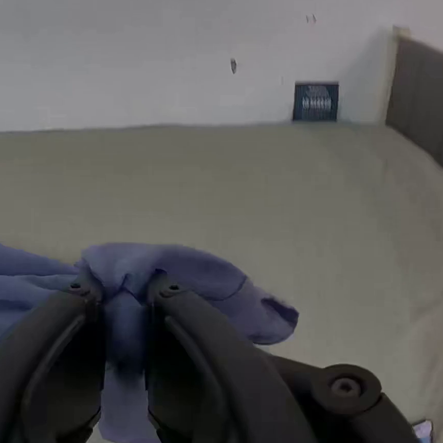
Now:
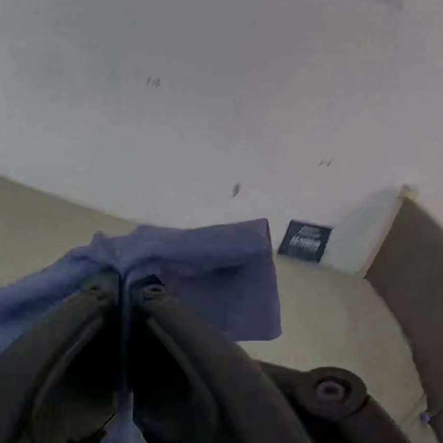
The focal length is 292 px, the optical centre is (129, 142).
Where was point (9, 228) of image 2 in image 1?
[27, 168]
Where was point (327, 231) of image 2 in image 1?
[334, 87]
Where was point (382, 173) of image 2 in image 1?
[369, 20]
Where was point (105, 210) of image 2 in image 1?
[114, 127]
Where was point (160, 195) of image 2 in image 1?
[161, 94]
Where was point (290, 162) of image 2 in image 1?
[276, 26]
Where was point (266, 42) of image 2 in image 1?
out of view
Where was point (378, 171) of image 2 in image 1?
[365, 18]
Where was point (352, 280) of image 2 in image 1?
[375, 129]
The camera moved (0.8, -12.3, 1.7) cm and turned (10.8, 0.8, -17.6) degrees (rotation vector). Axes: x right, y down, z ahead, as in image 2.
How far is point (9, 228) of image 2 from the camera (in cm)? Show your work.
Match in image 1: (27, 168)
Lens distortion: too large to triangulate
Depth by eye ≈ 81.5 cm
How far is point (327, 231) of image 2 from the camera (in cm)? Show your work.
Match in image 1: (334, 87)
Lens distortion: too large to triangulate
Depth by eye ≈ 86.0 cm
